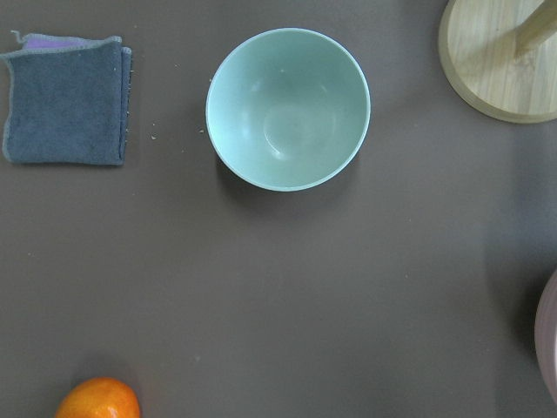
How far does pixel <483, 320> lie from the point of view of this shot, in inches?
approx. 14.0 inches

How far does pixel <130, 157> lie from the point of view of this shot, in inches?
approx. 15.8 inches

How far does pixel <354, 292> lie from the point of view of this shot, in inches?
approx. 14.6 inches

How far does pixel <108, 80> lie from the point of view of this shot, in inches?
approx. 15.5 inches

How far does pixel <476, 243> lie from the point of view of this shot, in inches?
approx. 14.2 inches

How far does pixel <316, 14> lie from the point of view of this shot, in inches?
approx. 15.2 inches

